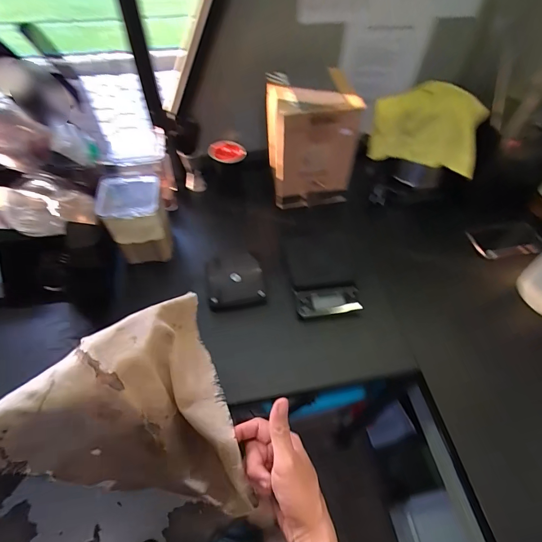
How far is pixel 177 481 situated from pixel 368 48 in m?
0.972

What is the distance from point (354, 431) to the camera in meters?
1.340

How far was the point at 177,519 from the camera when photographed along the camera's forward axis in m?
1.243

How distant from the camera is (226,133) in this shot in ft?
3.287

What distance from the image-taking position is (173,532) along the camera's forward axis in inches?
48.19

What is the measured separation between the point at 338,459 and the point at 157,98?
135.1cm

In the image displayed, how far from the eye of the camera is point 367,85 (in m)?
0.934

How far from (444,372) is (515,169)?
504 mm

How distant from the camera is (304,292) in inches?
27.16

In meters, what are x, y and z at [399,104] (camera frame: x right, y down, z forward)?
(0.277, -0.359, 0.740)

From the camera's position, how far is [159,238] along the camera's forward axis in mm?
694

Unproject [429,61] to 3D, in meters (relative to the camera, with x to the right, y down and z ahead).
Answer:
(0.420, -0.555, 0.909)

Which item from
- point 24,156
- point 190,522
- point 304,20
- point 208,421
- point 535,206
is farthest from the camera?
point 190,522

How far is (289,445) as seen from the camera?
357 mm

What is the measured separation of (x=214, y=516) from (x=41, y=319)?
1.028m

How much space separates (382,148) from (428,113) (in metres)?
0.113

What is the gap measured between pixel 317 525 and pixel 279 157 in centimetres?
66.2

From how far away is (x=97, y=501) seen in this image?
4.103ft

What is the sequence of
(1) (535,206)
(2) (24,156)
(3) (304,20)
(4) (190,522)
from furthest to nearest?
(4) (190,522), (1) (535,206), (3) (304,20), (2) (24,156)

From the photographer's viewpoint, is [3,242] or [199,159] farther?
[199,159]

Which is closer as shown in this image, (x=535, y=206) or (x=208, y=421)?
(x=208, y=421)

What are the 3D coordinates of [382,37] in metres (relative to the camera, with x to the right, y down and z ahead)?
(0.266, -0.556, 0.816)

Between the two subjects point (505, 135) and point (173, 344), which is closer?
point (173, 344)
